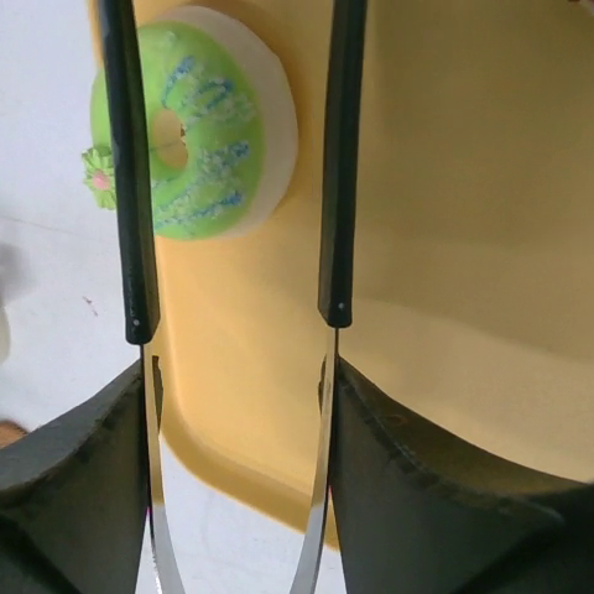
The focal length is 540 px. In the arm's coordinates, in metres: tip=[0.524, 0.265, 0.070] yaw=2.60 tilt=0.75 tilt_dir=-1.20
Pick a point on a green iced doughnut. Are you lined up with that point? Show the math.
Green iced doughnut: at (220, 116)
Going straight down, the gripper lands at: (319, 308)
Error right in the image ≈ -0.015 m
Error up in the image ≈ 0.063 m
Image right, in the arm's axes = (cos(yaw), sin(yaw)) = (cos(2.60), sin(2.60)) = (-0.857, 0.516)
Image up, in the arm's axes = (-sin(yaw), cos(yaw)) = (-0.516, -0.857)
Move = error right * image right + error up * image up = -0.015 * (-0.857, 0.516) + 0.063 * (-0.516, -0.857) = (-0.020, -0.062) m
Goal = tip + move = (0.524, 0.265) + (-0.020, -0.062) = (0.504, 0.203) m
Distance to move = sqrt((-0.020)^2 + (-0.062)^2) = 0.065 m
Lined up (within 0.02 m)? 0.065 >= 0.02, so no
